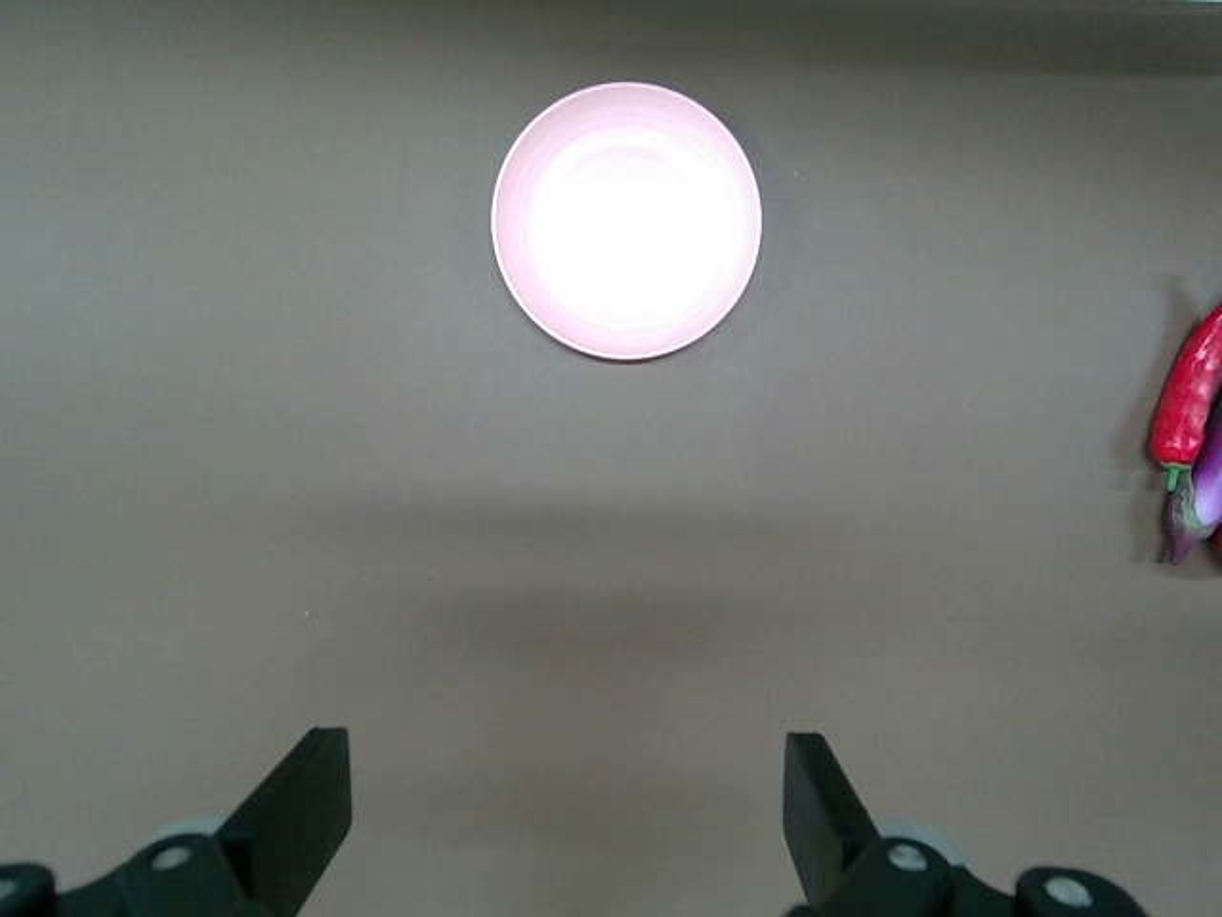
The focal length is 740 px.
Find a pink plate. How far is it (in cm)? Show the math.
Position in the image: (629, 220)
Edges: (626, 83), (626, 360)
Size in pixels = 360 - 83 = 277 px
Actual size ≈ 19.6 cm
Distance from the camera = focal length × actual size / size in pixels = 740 × 19.6 / 277 = 52.4 cm
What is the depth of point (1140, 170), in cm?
56.1
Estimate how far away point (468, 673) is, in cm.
59.9
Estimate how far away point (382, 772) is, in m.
0.61
